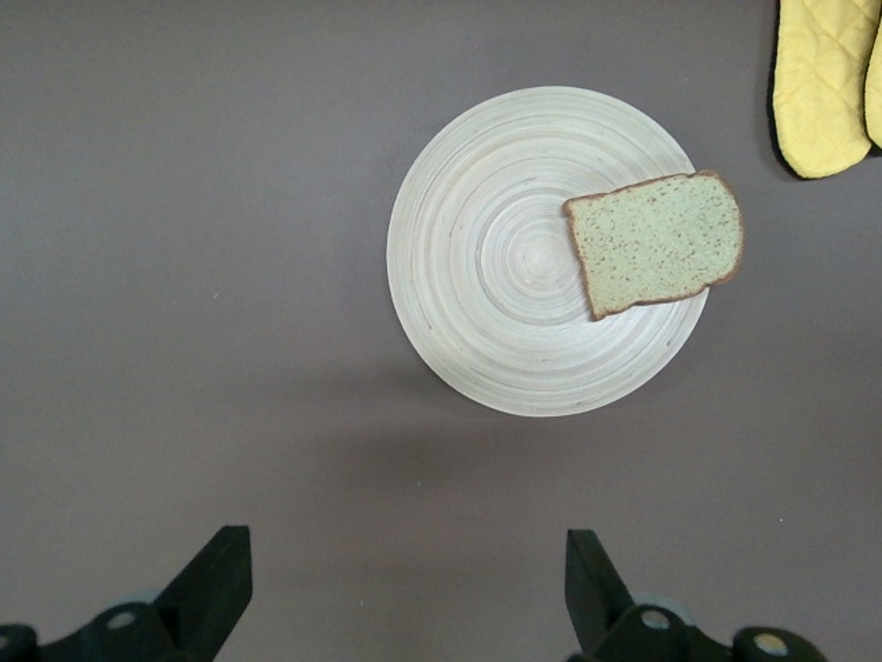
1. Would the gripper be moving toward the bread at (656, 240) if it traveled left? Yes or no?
No.
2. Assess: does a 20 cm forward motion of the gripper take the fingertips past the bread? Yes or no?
No.
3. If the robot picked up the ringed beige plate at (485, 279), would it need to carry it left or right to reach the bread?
Right.
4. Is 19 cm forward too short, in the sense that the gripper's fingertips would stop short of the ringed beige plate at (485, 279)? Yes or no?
Yes.
